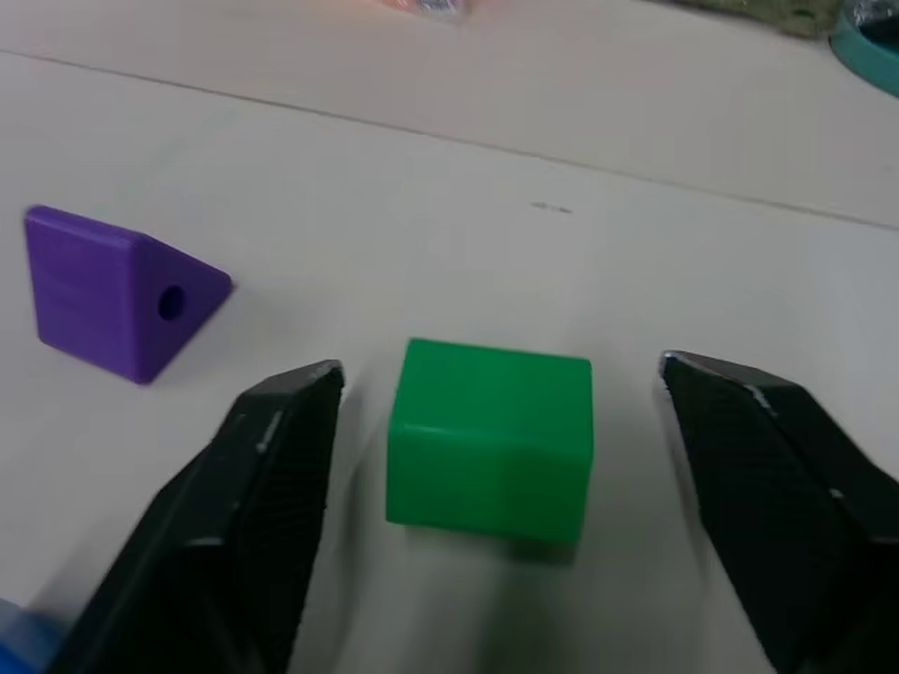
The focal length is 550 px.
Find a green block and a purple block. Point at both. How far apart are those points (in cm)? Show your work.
Green block: pixel (489, 437), depth ≈ 8.1 cm
Purple block: pixel (113, 294), depth ≈ 11.0 cm
Offset across the image ≈ 7.7 cm
Depth offset = 11.0 − 8.1 = 2.9 cm
Total distance = √(offset across the image² + depth offset²) = √(7.7² + 2.9²) = 8.2 cm
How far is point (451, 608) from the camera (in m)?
0.089
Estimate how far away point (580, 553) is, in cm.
9.4
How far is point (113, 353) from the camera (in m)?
0.116
